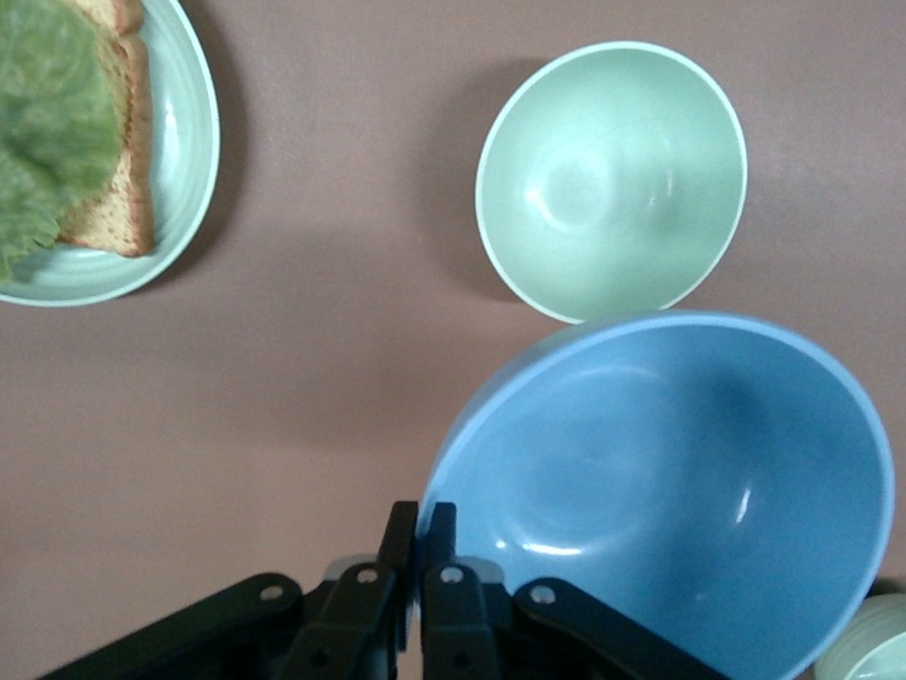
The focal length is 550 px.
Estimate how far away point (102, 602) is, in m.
0.396
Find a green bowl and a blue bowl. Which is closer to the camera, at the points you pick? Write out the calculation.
Green bowl: at (612, 183), depth ≈ 31.1 cm
Blue bowl: at (681, 463), depth ≈ 18.8 cm
Depths: 18.8 < 31.1
Closer: blue bowl
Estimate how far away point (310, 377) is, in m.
0.348
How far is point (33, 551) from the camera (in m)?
0.379
